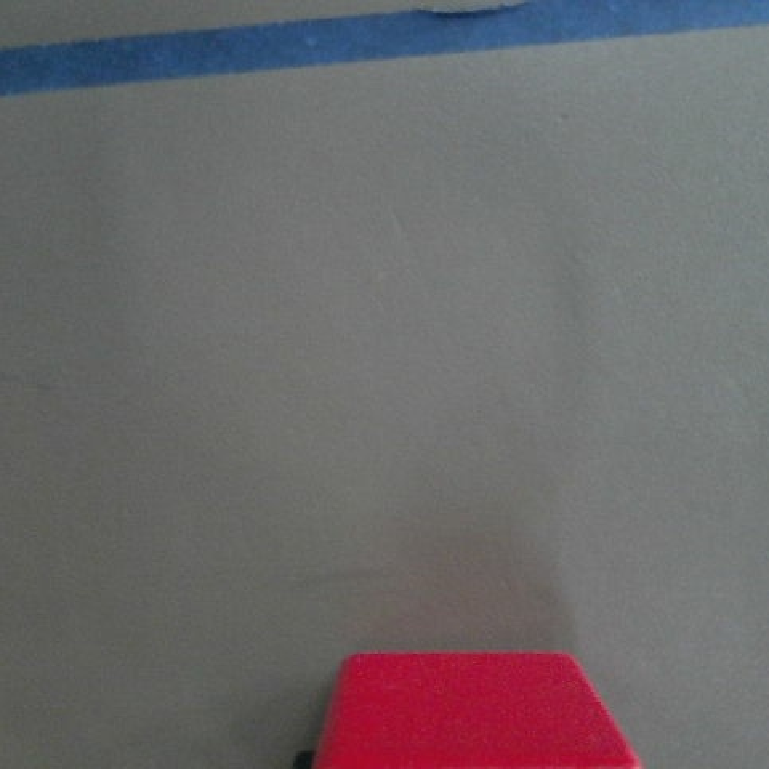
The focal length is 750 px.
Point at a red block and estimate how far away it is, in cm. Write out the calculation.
Position in the image: (406, 712)
Opposite edges: (329, 710), (606, 710)
Span in pixels = 606 - 329 = 277 px
Actual span ≈ 4.8 cm
Distance from the camera = focal length * actual span / span in pixels = 750 * 4.8 / 277 = 13.0 cm
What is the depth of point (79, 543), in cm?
15.8
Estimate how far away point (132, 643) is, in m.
0.158
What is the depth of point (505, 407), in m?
0.162
